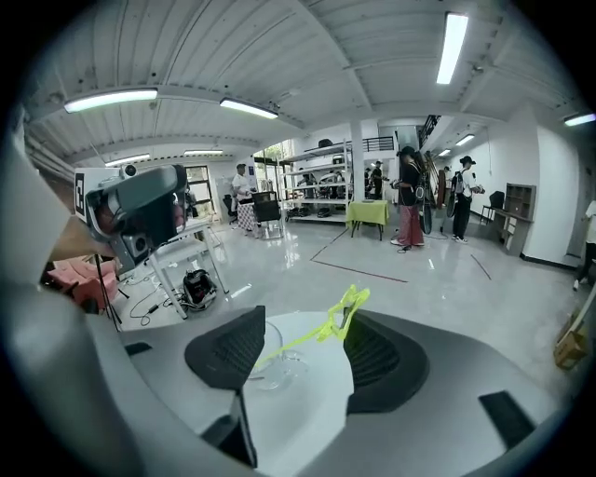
For this image, determine the depth of the surface at (296, 220). In centimeters, please.
Answer: Approx. 449 cm.
What's the range from the camera to the surface at (308, 215)? In centimeters, please.
Answer: Approx. 429 cm.
Measure the surface at (308, 215) to the surface at (335, 293), straight line. In centimeters, please.
Answer: Approx. 317 cm.
Does the camera see the surface at (182, 296) from a shorter distance than the surface at (364, 203)? (Y/N)
Answer: Y.
distance from camera to the surface at (198, 228)? In centimeters, please.
Answer: Approx. 120 cm.
